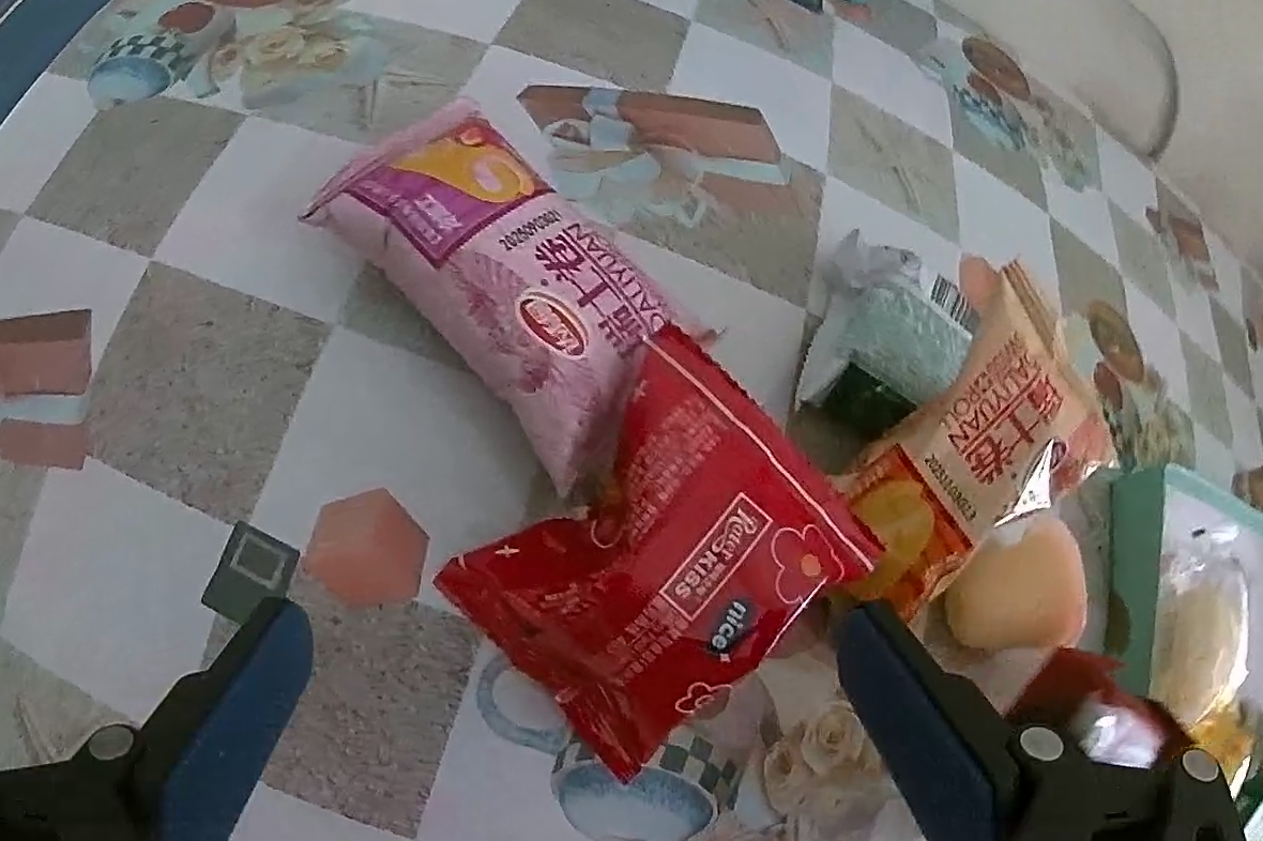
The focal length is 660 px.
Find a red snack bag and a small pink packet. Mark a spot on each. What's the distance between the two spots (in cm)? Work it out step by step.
Red snack bag: at (653, 600), depth ≈ 12.7 cm
Small pink packet: at (516, 276), depth ≈ 14.7 cm
Offset in the image plane ≈ 7.4 cm
Depth offset = 14.7 - 12.7 = 2.0 cm
Straight-line distance = √(offset in the image plane² + depth offset²) = √(7.4² + 2.0²) = 7.7 cm
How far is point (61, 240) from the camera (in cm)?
16.3
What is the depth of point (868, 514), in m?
0.14
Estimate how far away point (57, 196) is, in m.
0.17
